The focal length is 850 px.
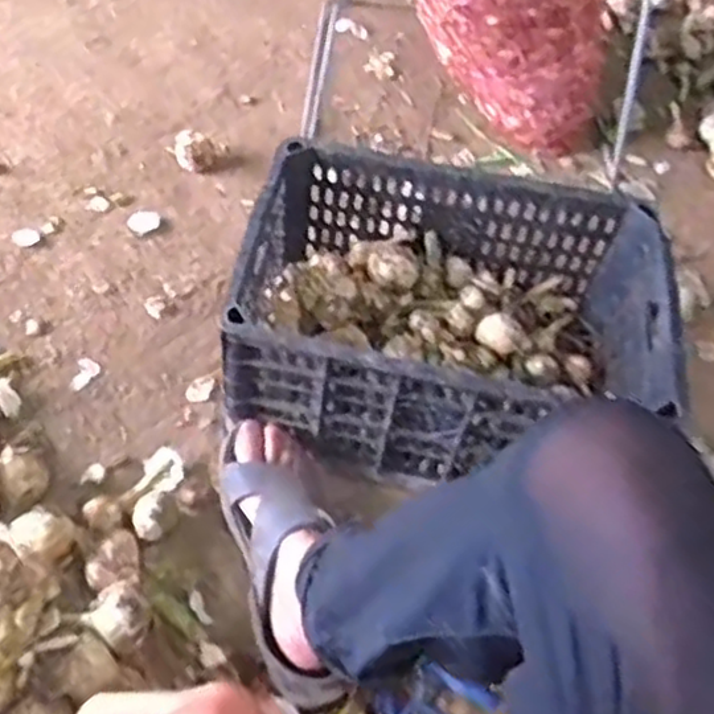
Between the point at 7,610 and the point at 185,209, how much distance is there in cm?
61.3

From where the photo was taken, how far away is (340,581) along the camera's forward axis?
72.7 centimetres

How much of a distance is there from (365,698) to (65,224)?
2.323 ft

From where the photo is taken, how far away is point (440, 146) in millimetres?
1347

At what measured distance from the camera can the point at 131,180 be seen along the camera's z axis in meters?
1.218

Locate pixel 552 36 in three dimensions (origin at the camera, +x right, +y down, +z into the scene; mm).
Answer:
(282, -464, 1201)

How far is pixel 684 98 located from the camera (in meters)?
1.487

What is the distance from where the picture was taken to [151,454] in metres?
0.963

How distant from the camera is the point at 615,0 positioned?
162.7 centimetres

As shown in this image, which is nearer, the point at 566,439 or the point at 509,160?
the point at 566,439

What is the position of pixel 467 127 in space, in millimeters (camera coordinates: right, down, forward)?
(182, -381, 1383)

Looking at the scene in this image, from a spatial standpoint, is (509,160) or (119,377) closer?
(119,377)

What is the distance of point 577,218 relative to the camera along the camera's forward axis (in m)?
1.004

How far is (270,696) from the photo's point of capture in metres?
0.847

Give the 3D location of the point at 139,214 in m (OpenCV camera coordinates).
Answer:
(-0.311, -0.203, 1.170)

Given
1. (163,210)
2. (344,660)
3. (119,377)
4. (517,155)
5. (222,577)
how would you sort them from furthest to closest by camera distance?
(517,155), (163,210), (119,377), (222,577), (344,660)

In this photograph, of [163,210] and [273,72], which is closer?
[163,210]

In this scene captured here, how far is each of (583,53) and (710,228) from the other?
0.336 metres

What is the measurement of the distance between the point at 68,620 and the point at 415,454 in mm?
386

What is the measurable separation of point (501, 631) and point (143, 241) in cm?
77.6

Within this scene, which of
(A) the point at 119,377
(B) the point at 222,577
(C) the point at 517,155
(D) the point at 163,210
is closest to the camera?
(B) the point at 222,577

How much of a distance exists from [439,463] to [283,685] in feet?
0.889

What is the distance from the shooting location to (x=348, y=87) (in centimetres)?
138.8
